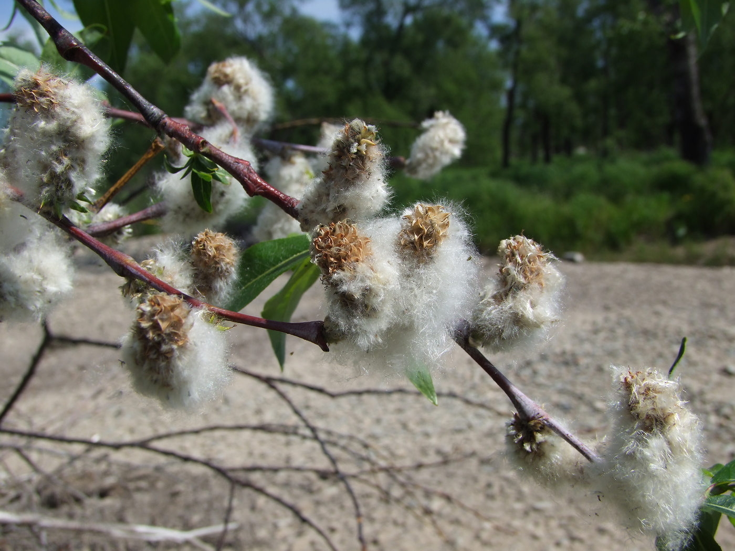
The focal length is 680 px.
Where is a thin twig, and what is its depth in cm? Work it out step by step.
Pixel: (161, 286)
Opposite edges: (13, 198), (328, 350)
Apparent span = sqrt((328 - 13)**2 + (350 - 198)**2) = 350 px
Real span ~ 7.1 cm
Depth = focal length * real span / apparent span = 680 * 7.1 / 350 = 13.8 cm
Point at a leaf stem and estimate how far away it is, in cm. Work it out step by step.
Pixel: (129, 173)
Opposite edges: (95, 210), (161, 141)
Apparent span = sqrt((161 - 95)**2 + (210 - 141)**2) = 95 px
Real span ~ 2.5 cm
Depth = focal length * real span / apparent span = 680 * 2.5 / 95 = 17.9 cm
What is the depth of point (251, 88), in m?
0.240
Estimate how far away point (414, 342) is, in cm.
14.8
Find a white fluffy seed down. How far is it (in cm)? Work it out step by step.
Pixel: (396, 288)
Opposite edges: (352, 364), (442, 207)
Apparent span = sqrt((442 - 352)**2 + (364 - 207)**2) = 181 px
Real span ~ 3.8 cm
Depth = focal length * real span / apparent span = 680 * 3.8 / 181 = 14.3 cm
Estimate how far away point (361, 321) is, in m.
0.135
